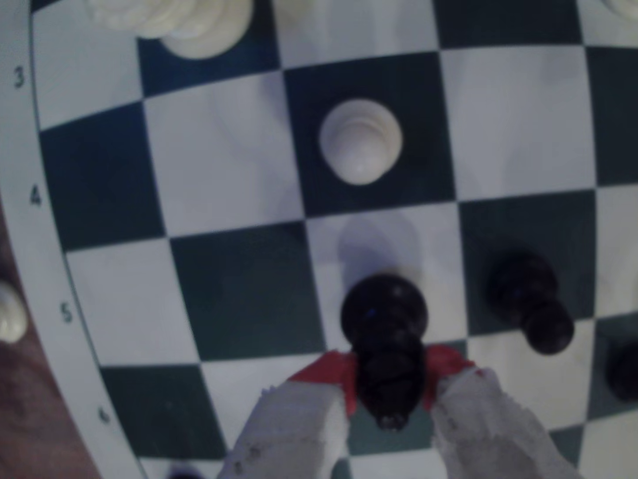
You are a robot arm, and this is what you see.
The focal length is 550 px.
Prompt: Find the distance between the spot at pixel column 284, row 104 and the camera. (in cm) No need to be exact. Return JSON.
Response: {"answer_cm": 12}

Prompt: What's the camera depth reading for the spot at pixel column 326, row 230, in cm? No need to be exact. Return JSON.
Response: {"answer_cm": 13}

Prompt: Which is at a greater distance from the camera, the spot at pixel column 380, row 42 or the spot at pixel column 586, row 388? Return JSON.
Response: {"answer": "spot at pixel column 586, row 388"}

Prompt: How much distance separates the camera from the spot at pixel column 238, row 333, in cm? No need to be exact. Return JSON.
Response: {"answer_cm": 14}

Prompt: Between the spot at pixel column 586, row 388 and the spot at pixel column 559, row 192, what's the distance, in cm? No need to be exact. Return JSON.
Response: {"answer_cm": 6}

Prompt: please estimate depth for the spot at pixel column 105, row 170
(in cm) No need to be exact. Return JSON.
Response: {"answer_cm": 13}

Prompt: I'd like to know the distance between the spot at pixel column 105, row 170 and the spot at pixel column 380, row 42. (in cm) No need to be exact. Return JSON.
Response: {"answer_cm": 8}

